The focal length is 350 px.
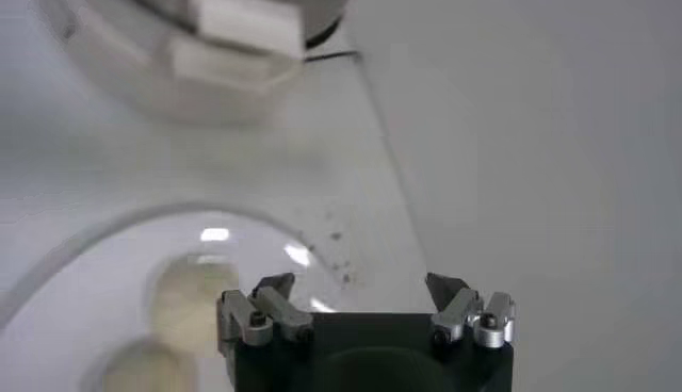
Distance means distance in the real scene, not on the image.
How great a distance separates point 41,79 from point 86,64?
1.87 inches

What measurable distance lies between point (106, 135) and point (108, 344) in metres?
0.20

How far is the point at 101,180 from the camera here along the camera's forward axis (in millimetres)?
339

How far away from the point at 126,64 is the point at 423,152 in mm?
394

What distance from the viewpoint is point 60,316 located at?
0.882 ft

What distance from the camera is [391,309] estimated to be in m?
0.47

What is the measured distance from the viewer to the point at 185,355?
311 mm

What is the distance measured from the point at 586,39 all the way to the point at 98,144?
50.8 centimetres

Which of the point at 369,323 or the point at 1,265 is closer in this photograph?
the point at 369,323

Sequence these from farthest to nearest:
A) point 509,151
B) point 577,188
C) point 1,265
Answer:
point 509,151, point 577,188, point 1,265

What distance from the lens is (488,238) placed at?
18.22 inches

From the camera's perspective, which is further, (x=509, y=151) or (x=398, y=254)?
(x=398, y=254)

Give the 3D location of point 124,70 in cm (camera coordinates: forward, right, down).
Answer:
(32.9, -21.0, -12.0)

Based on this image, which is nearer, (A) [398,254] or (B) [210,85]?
(B) [210,85]

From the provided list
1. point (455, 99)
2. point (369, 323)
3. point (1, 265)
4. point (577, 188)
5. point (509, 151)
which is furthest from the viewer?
point (455, 99)

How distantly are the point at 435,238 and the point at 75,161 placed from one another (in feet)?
1.49

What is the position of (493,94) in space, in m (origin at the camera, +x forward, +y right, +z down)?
(0.439, 0.188, -0.130)

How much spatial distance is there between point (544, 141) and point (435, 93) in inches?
6.78

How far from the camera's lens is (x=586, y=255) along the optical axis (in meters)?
0.37

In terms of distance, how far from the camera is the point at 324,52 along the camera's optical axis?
59.5 cm

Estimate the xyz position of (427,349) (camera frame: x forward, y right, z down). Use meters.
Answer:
(0.141, 0.034, 0.062)

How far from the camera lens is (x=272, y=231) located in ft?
1.26

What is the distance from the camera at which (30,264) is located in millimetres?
287
